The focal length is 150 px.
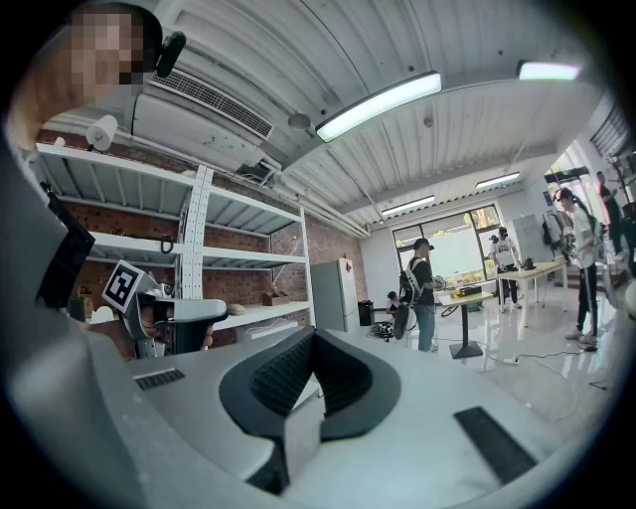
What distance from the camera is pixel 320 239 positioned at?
298.9cm

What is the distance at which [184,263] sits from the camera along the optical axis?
0.64 meters

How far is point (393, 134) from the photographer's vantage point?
4.999ft

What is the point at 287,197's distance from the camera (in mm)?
2062

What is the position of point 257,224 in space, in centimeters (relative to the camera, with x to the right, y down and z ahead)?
(-59.4, -31.2, 148.6)

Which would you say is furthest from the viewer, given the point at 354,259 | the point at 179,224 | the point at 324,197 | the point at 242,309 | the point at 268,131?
the point at 354,259

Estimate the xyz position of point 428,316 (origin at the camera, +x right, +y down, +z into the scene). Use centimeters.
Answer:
(138.5, 76.1, 150.7)

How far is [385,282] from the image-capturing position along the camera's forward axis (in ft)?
14.58

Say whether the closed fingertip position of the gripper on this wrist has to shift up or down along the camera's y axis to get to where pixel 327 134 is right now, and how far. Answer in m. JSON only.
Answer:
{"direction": "up", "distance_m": 1.143}

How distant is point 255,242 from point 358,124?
1.64 metres

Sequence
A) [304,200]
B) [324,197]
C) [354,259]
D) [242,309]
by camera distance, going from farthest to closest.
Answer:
[354,259], [324,197], [304,200], [242,309]

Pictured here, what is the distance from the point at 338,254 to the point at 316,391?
8.870 ft

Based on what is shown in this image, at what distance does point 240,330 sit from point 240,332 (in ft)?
0.06

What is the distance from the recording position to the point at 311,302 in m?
1.36

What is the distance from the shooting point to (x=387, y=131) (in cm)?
148.3

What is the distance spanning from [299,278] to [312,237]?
0.87 meters

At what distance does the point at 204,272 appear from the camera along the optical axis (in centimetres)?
121.5

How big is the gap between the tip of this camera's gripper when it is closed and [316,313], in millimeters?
2344

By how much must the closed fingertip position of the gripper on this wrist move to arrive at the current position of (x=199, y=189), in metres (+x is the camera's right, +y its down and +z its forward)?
(-0.703, -0.451, 0.640)

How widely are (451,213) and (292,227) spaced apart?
14.946ft

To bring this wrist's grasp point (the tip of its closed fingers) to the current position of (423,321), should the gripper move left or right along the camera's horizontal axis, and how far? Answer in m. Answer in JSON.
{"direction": "right", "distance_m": 1.353}

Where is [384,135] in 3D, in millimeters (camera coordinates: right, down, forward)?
(888, -1534, 1550)

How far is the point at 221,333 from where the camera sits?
122.8 cm

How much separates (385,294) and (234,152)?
4927 mm

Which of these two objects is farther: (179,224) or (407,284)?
(407,284)

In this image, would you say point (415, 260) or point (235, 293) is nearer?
point (235, 293)

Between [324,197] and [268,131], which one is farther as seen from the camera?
[324,197]
